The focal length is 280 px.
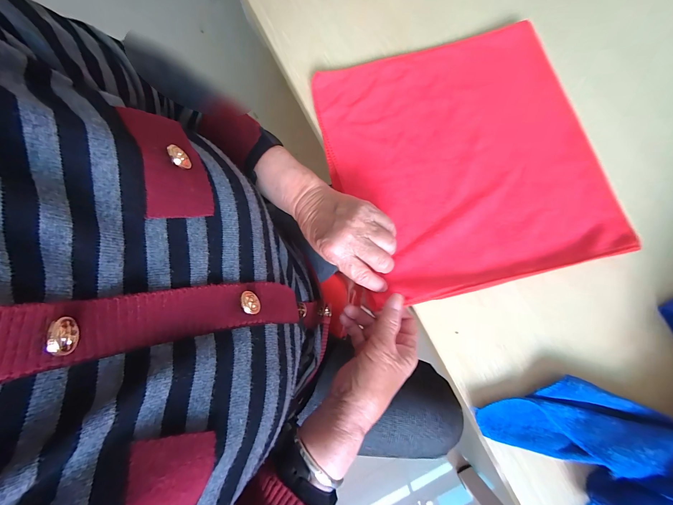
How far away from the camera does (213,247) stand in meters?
0.184

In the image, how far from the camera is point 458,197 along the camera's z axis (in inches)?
13.43

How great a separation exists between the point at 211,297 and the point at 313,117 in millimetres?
289

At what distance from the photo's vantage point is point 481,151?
357mm

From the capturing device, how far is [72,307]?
0.431 feet

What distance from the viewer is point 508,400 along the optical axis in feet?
0.949

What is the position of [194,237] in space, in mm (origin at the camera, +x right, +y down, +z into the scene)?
(-90, -9, 179)

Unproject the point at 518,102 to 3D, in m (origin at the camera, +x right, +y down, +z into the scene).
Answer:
(0.238, -0.197, 0.371)

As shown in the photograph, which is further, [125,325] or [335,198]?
[335,198]

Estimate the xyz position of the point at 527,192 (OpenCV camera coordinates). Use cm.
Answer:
(23.3, -7.3, 34.6)

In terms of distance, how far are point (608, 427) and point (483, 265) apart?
0.190 m

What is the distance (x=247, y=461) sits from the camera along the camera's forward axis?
170 mm

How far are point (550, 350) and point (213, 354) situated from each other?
344 millimetres

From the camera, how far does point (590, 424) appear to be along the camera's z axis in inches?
11.04

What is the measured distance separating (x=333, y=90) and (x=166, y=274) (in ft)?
1.070

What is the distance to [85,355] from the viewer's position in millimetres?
133

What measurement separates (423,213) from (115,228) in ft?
0.957

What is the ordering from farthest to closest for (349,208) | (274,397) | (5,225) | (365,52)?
(365,52)
(349,208)
(274,397)
(5,225)

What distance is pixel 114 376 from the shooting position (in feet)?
0.458

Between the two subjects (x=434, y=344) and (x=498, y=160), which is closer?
(x=434, y=344)

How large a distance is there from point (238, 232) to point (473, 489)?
1123 mm

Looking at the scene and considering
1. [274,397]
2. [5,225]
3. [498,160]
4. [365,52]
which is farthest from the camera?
[365,52]

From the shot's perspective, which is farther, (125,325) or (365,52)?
(365,52)
